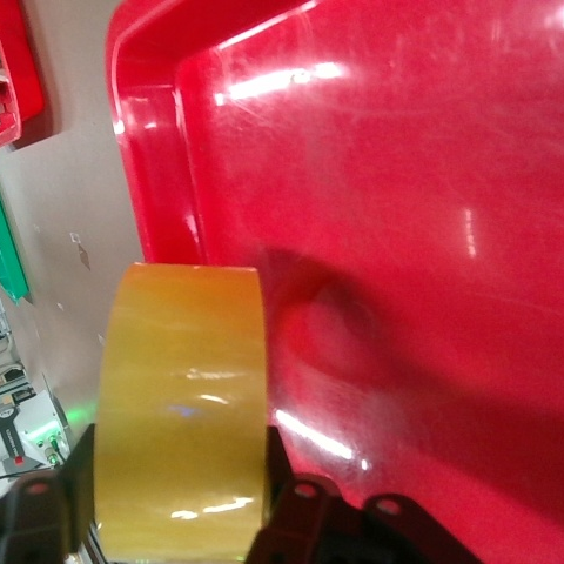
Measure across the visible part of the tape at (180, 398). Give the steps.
Actual size ≈ 4.9 cm
Opposite edges: (96, 412), (265, 417)
Size in the image = √((265 - 96)² + (417 - 412)²) = 169 px
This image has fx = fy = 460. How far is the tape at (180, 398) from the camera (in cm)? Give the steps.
Depth = focal length × actual size / size in the image = 460 × 4.9 / 169 = 13.3 cm
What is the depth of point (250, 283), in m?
0.16
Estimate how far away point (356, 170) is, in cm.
15.5
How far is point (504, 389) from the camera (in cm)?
13.5
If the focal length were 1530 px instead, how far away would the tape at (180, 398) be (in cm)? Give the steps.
Depth = focal length × actual size / size in the image = 1530 × 4.9 / 169 = 44.4 cm
